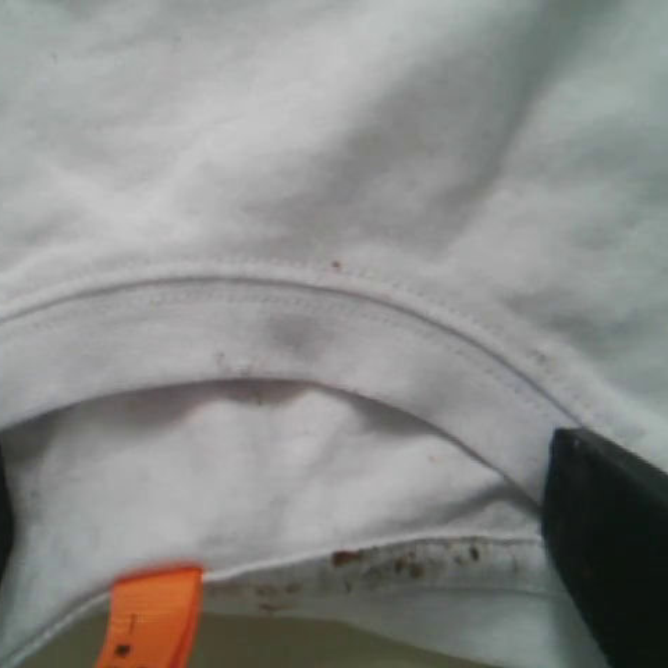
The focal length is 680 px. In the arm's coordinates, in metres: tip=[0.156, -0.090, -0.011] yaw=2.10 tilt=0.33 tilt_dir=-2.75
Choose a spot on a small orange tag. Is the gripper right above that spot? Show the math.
Small orange tag: at (156, 615)
Going straight down, the gripper lands at: (277, 485)
Gap right in the picture ≈ -0.019 m
Gap up in the picture ≈ -0.015 m
Picture right, in the arm's axes = (cos(yaw), sin(yaw)) = (cos(2.10), sin(2.10)) = (-0.505, 0.863)
Picture up, in the arm's axes = (-sin(yaw), cos(yaw)) = (-0.863, -0.505)
Move = gap right × picture right + gap up × picture up = -0.019 × (-0.505, 0.863) + (-0.015) × (-0.863, -0.505) = (0.023, -0.009) m
Target = tip + move = (0.156, -0.090) + (0.023, -0.009) = (0.179, -0.099) m
Distance to move = √(0.023² + (-0.009)²) = 0.025 m
Lined up (within 0.02 m)? 0.025 ≥ 0.02, so no
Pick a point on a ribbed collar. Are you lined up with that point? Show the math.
Ribbed collar: at (244, 327)
Going straight down, the gripper lands at: (277, 485)
Gap right in the picture ≈ -0.006 m
Gap up in the picture ≈ 0.028 m
Picture right, in the arm's axes = (cos(yaw), sin(yaw)) = (cos(2.10), sin(2.10)) = (-0.505, 0.863)
Picture up, in the arm's axes = (-sin(yaw), cos(yaw)) = (-0.863, -0.505)
Move = gap right × picture right + gap up × picture up = -0.006 × (-0.505, 0.863) + 0.028 × (-0.863, -0.505) = (-0.021, -0.019) m
Target = tip + move = (0.156, -0.090) + (-0.021, -0.019) = (0.135, -0.109) m
Distance to move = √((-0.021)² + (-0.019)²) = 0.028 m
Lined up (within 0.02 m)? 0.028 ≥ 0.02, so no
